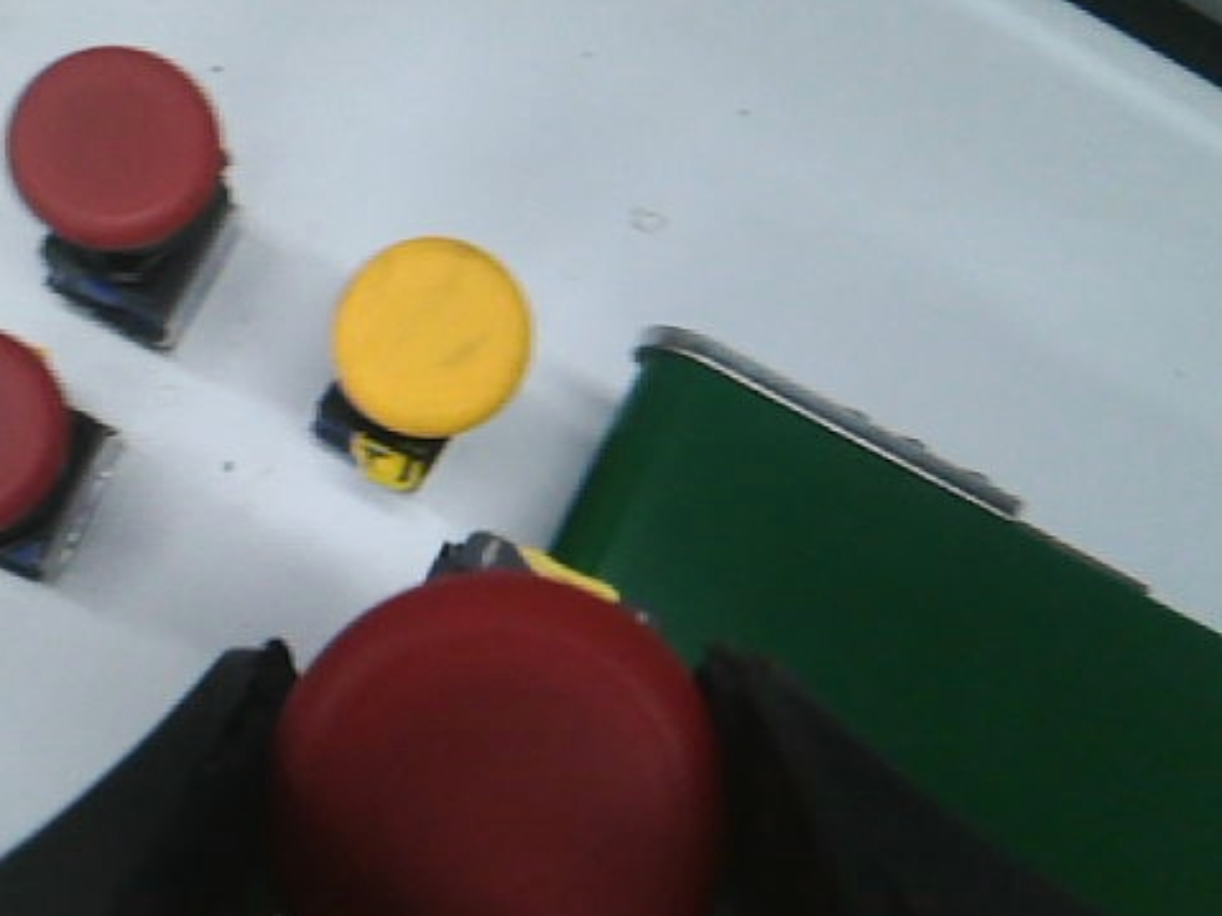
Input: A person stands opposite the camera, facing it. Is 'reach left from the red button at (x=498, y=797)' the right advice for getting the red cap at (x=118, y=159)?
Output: no
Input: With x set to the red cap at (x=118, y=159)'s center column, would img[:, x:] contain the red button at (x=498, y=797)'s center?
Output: yes
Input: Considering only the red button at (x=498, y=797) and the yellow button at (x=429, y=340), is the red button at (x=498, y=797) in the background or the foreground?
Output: the foreground
